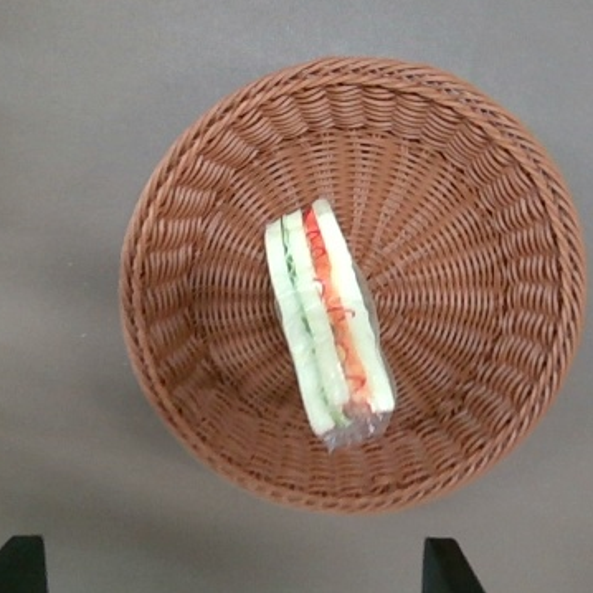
How far off are the gripper fingertips from the pale triangular wedge sandwich? Roughly is fine. Don't use digits.
Answer:
Twenty-two centimetres
from the fingertips, is the round reddish-brown wicker basket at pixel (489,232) under 50 centimetres away
Answer:
Yes
